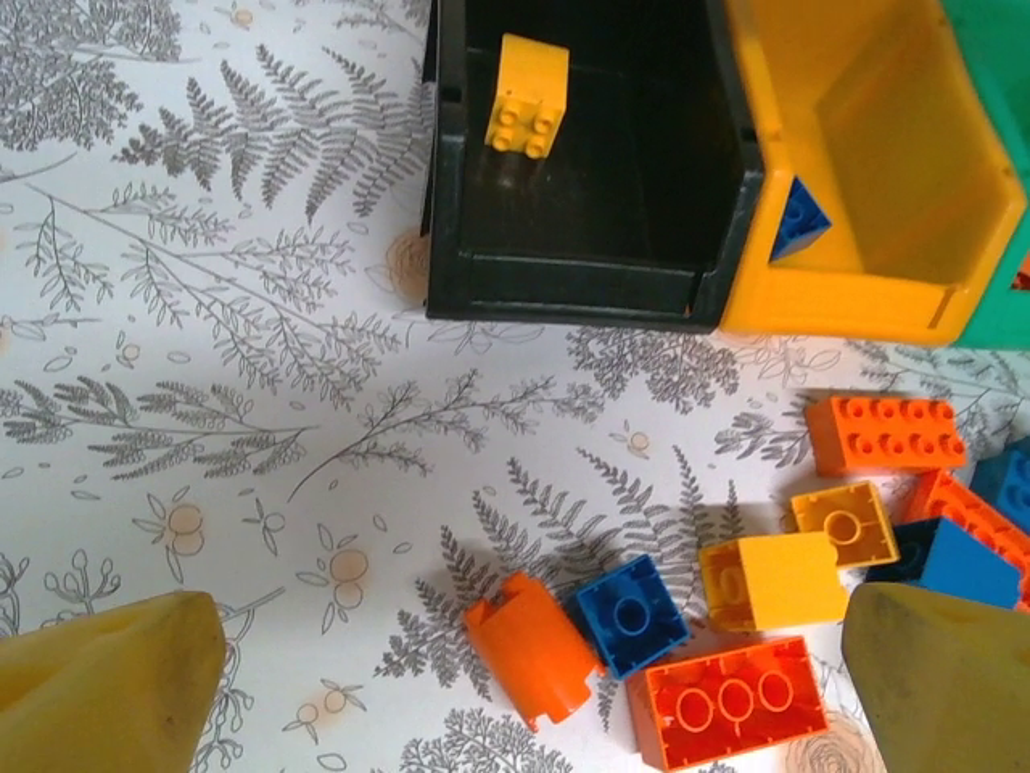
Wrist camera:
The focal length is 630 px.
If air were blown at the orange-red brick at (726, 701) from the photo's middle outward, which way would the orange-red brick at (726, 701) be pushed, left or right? Right
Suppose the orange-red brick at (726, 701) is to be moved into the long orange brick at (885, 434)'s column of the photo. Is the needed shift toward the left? No
